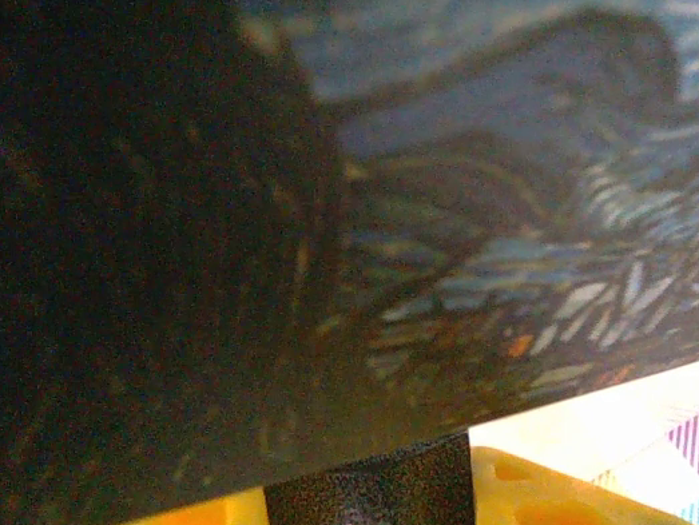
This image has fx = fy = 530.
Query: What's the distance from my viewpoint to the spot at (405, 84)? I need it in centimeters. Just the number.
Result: 3.4
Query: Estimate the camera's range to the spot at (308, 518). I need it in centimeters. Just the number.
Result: 7.0
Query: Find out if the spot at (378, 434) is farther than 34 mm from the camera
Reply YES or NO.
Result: YES
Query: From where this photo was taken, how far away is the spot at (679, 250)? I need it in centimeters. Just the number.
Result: 5.0
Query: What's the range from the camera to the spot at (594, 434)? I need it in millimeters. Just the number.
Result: 465
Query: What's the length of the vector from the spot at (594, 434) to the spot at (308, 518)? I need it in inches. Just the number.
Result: 18.6
